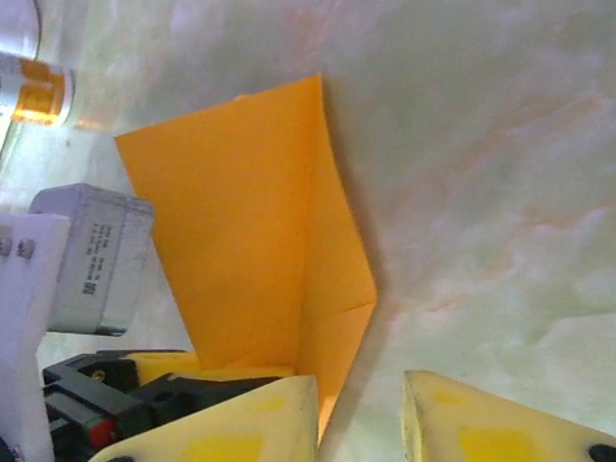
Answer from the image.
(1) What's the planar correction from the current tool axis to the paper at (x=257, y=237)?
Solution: Left 39 mm, down 29 mm.
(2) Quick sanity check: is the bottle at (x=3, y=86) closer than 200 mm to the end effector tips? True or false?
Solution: False.
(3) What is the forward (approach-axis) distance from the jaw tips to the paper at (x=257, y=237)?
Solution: 112 mm.
